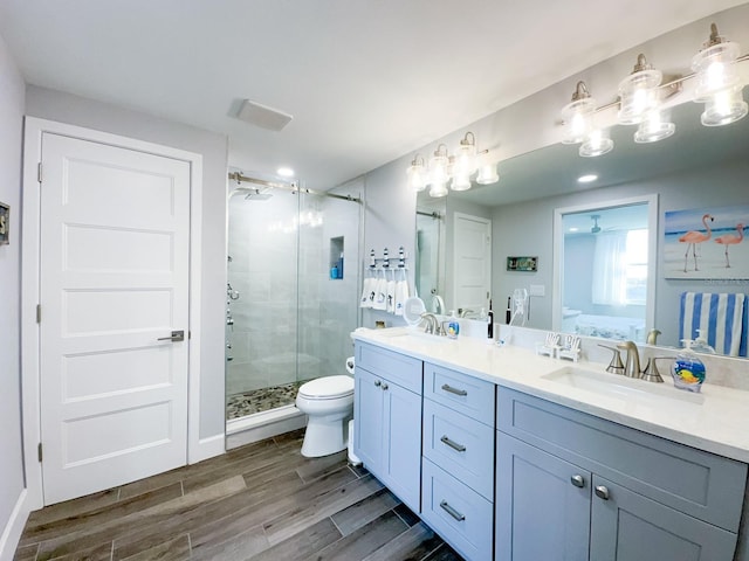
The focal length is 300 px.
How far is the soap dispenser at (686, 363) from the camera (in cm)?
114.8
